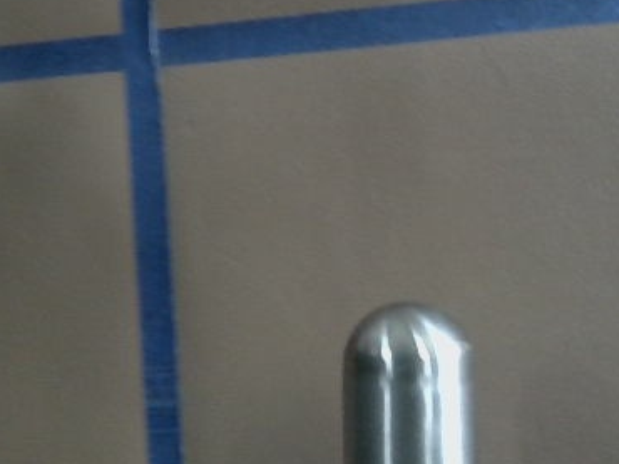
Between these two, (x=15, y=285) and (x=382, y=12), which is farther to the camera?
(x=15, y=285)

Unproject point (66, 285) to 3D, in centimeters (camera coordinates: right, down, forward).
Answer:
(-6.5, 1.4, 21.5)

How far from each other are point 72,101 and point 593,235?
0.139m

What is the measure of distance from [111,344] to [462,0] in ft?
0.420

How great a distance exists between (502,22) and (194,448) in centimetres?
13.5

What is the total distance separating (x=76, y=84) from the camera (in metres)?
0.210

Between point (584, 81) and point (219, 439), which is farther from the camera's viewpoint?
point (219, 439)

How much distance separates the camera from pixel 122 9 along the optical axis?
0.206 metres

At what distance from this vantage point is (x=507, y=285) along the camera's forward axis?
0.627ft

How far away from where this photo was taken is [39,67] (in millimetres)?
212

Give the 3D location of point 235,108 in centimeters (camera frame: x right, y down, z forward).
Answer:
(-1.9, -3.2, 20.2)

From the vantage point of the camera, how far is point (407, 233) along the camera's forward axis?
7.69 inches

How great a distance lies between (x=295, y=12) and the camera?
197 mm

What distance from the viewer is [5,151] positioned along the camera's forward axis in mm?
215

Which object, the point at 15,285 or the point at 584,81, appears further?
the point at 15,285

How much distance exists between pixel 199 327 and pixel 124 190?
4.1 cm

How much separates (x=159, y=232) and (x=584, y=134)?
11.1 centimetres

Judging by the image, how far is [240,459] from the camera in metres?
0.208

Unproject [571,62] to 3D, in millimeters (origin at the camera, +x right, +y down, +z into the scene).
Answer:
(64, -41, 185)

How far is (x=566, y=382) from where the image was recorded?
0.623 feet

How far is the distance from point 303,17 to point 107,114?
0.191ft
